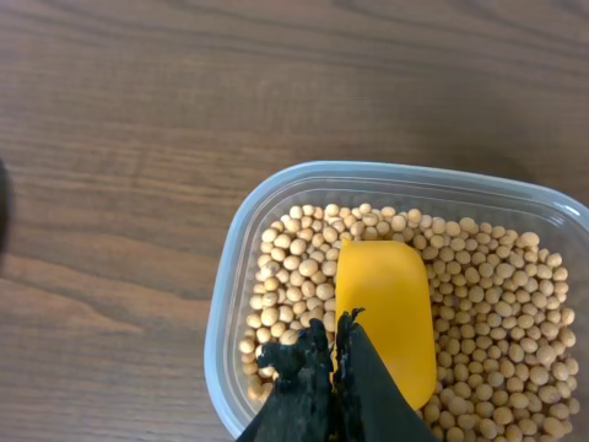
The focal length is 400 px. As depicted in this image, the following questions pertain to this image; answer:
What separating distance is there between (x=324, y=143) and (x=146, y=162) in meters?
0.113

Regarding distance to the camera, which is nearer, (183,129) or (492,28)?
(183,129)

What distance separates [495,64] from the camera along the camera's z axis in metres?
0.274

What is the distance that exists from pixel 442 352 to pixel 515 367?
3.0 cm

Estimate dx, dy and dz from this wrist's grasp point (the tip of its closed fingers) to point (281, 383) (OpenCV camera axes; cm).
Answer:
(-0.9, -0.4, -2.1)

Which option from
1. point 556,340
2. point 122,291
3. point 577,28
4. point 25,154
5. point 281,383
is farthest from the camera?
point 577,28

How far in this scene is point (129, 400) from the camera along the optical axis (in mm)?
206

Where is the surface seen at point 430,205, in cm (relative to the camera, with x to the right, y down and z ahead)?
(6.1, -0.7, 17.6)

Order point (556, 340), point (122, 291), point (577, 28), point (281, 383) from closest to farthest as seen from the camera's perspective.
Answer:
point (281, 383) → point (556, 340) → point (122, 291) → point (577, 28)

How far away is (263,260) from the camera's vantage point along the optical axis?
169mm

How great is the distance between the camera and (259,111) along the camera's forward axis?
267 mm

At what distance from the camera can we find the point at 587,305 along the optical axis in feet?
0.509

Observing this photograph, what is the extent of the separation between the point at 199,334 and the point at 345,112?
16.5cm

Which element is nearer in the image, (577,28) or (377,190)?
(377,190)

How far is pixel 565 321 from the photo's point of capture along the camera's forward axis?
0.160 metres

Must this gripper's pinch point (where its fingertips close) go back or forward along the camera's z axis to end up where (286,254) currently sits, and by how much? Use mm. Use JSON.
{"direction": "forward", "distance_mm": 77}

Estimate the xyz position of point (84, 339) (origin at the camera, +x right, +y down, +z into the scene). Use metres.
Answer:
(-0.111, 0.063, 0.218)

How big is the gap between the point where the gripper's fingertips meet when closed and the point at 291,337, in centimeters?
6.6

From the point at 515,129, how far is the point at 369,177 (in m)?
0.148

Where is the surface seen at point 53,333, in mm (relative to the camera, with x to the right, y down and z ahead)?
(-128, 60, 220)

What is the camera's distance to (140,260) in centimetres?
23.3

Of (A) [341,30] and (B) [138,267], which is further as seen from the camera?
(A) [341,30]

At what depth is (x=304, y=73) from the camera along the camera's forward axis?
27.8cm

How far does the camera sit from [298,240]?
0.175 meters

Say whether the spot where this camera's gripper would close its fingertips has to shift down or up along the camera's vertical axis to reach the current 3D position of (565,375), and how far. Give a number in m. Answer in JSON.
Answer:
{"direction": "down", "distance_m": 0.028}

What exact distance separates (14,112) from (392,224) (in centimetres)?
25.9

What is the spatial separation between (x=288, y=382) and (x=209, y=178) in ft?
0.630
